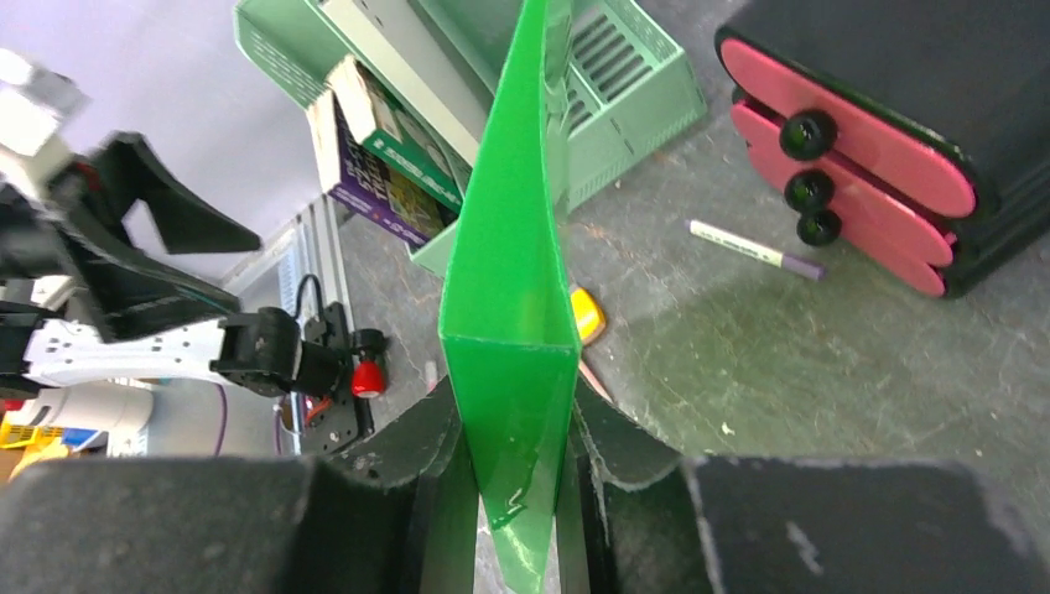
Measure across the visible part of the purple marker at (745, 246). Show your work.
True size ≈ 12.1 cm
Opposite edges: (687, 225), (824, 275)
Size in pixels = √((824 - 687)² + (275 - 225)²) = 146 px
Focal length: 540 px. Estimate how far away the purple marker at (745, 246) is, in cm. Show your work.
Depth = focal length × true size / size in pixels = 540 × 12.1 / 146 = 44.8 cm
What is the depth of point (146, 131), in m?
0.675
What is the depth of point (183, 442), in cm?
81.4
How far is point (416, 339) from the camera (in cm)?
63.4
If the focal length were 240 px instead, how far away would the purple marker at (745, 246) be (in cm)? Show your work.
Depth = focal length × true size / size in pixels = 240 × 12.1 / 146 = 19.9 cm
